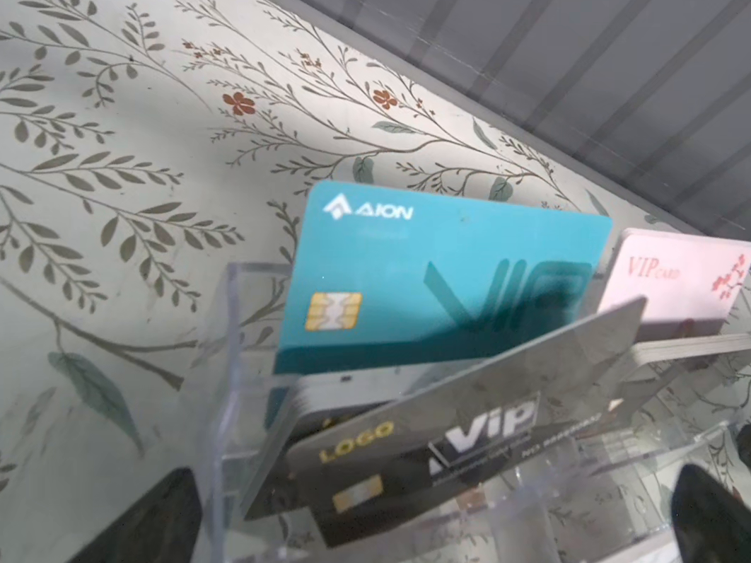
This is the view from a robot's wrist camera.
> Seen from behind a backlit sign showing this photo, does the teal card located at (426, 279) appear to the right or left of the pale pink card located at (681, 269)?
right
> If the aim is to nudge the black VIP card located at (407, 455) so it ends up further from the pale pink card located at (681, 269), should the gripper contact the black VIP card located at (407, 455) on its left or right side from the camera's perspective?
right
> A caption banner slides in from one edge of the photo. From which edge, top or bottom, must it come to cover the black VIP card located at (407, 455) before the pale pink card located at (681, 269)?
bottom
